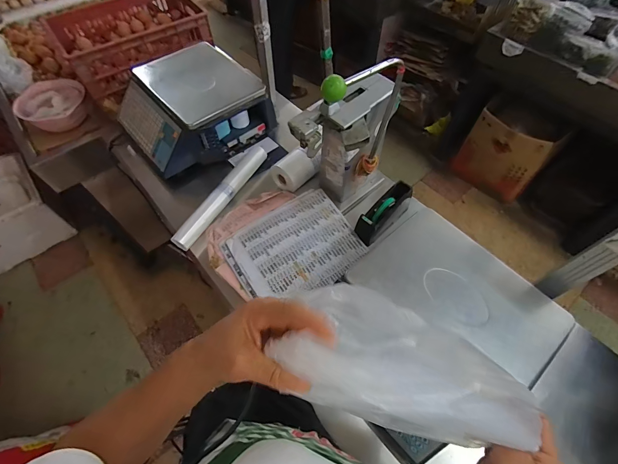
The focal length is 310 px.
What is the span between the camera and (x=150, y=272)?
5.389 ft

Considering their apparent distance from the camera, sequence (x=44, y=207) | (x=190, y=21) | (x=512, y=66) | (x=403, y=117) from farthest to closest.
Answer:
(x=403, y=117), (x=44, y=207), (x=512, y=66), (x=190, y=21)

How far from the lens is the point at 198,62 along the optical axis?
1.009 metres

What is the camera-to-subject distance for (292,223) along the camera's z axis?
0.802m

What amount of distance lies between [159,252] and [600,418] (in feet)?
5.693

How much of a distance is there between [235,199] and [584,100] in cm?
147.8

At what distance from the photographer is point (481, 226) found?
68.78 inches

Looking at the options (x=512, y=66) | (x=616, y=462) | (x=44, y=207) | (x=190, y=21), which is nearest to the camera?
(x=616, y=462)

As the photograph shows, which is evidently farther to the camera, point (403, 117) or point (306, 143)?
point (403, 117)

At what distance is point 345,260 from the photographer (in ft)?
2.535

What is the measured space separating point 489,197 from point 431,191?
33.1 cm

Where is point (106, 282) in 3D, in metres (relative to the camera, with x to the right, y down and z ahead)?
(-1.093, 0.275, 1.686)

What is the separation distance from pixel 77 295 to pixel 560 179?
99.67 inches

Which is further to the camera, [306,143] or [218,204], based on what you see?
[218,204]

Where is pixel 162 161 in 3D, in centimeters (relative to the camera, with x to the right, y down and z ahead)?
(-40.9, -19.8, 88.0)

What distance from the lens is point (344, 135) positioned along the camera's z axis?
1.995ft

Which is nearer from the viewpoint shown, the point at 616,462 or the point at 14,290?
the point at 616,462

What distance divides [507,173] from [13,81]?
214.9cm

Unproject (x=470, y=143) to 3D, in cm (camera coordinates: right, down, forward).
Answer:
(91.1, -49.6, 174.9)

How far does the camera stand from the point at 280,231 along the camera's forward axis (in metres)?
0.788

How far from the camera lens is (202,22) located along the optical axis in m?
1.044

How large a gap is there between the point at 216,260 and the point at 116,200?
0.744m

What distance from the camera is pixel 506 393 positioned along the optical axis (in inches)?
11.26
